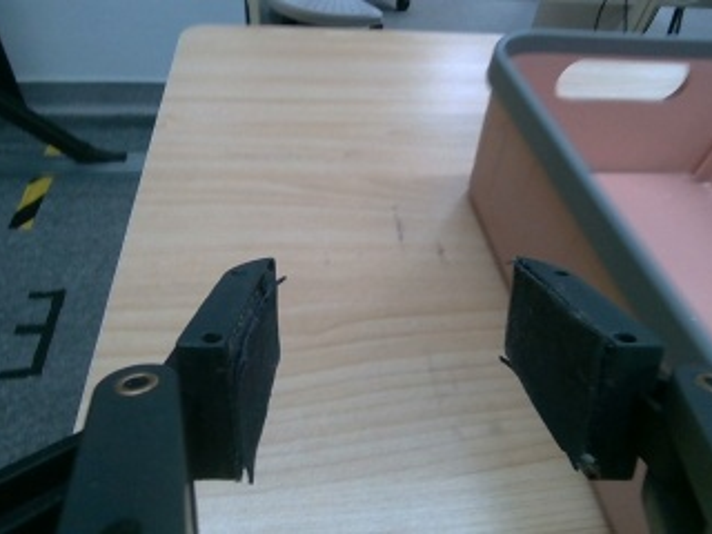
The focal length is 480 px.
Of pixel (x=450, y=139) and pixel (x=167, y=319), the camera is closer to pixel (x=167, y=319).
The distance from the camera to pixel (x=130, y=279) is 0.238 m.
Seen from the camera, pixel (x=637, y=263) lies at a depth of 0.149 m.
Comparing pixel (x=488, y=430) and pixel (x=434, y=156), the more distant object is pixel (x=434, y=156).
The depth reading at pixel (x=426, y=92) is 0.395 m.
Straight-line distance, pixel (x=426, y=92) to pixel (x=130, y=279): 0.275 m.
